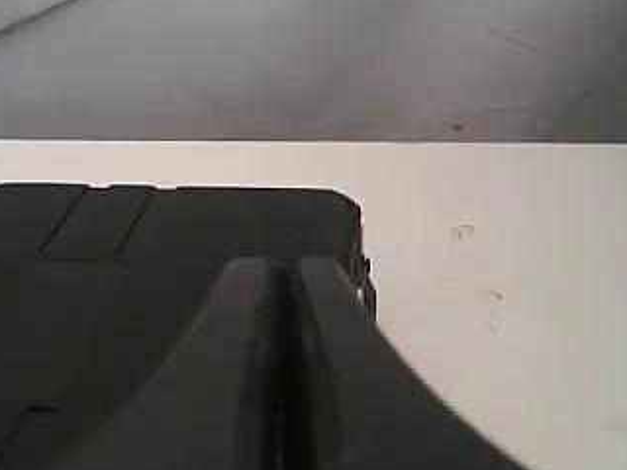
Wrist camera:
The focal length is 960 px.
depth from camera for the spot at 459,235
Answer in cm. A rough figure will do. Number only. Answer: 60
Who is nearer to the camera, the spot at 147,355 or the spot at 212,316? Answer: spot at 212,316
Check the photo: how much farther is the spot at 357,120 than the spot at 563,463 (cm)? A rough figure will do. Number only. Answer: 58
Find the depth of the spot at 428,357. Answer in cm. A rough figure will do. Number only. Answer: 49
